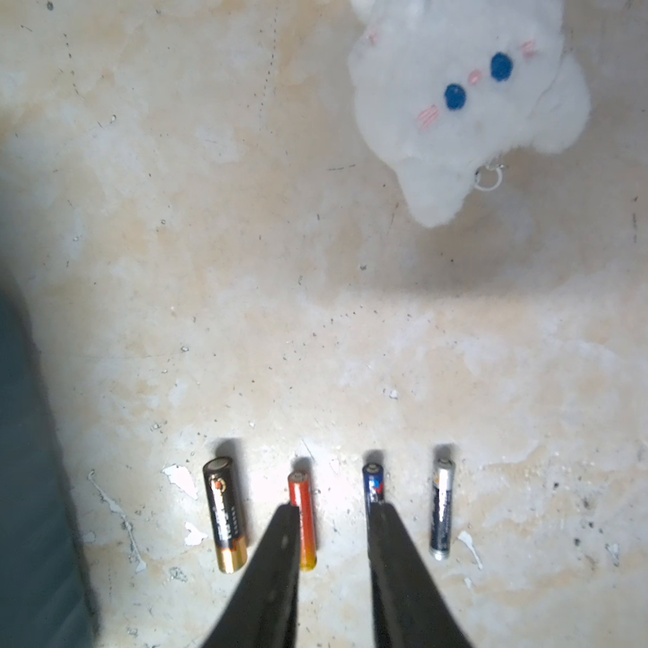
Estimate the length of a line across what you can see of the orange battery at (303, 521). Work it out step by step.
True size ≈ 4.5 cm
Edges: (298, 471), (308, 570)
Apparent size = sqrt((308 - 298)^2 + (570 - 471)^2) = 100 px
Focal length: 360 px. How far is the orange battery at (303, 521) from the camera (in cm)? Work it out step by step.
Depth = focal length * true size / apparent size = 360 * 4.5 / 100 = 16.2 cm
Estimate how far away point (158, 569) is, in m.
0.19
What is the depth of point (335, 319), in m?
0.17
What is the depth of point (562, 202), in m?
0.15
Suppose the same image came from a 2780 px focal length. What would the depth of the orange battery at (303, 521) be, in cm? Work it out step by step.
Depth = focal length * true size / apparent size = 2780 * 4.5 / 100 = 125.1 cm
